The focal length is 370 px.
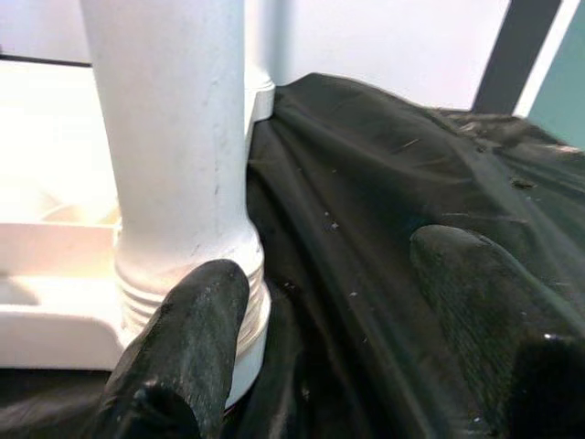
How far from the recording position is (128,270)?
11.3cm

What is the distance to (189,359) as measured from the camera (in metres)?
0.064

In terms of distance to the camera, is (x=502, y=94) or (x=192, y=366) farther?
(x=502, y=94)

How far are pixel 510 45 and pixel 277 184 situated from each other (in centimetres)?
50.1

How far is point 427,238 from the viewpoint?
0.097 meters

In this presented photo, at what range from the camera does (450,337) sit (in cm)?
8.1

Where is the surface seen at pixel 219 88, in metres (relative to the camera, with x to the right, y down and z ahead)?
(-0.019, -0.033, 0.097)

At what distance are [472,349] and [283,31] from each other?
618 millimetres

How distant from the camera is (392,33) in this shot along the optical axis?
578 millimetres

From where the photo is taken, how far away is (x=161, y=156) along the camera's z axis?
0.320 feet

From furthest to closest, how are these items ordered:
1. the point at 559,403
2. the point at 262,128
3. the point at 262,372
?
the point at 262,128 > the point at 262,372 > the point at 559,403

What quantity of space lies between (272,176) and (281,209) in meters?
0.045

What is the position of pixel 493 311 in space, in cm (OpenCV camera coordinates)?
(3.6, 1.7, 6.7)

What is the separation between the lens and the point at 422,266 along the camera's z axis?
0.309 ft

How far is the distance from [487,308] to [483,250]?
1.7 cm

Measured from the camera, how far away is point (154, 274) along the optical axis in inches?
4.40

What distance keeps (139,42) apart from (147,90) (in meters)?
0.011

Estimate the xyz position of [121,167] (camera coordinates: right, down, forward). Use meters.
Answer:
(-0.047, -0.013, 0.102)

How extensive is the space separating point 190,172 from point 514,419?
0.292 ft

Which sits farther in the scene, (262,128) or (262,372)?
(262,128)

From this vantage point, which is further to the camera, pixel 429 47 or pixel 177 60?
pixel 429 47

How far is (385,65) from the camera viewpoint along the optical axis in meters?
0.599

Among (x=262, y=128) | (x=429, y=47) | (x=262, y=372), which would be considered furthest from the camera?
(x=429, y=47)
